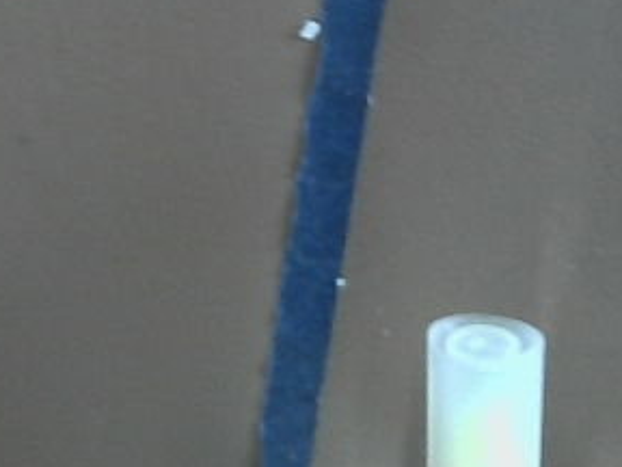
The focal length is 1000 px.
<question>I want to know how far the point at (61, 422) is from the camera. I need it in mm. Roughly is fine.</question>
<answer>approx. 187 mm</answer>
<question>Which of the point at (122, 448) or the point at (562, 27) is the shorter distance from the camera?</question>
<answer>the point at (562, 27)</answer>
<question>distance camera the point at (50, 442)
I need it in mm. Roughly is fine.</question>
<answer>approx. 188 mm</answer>
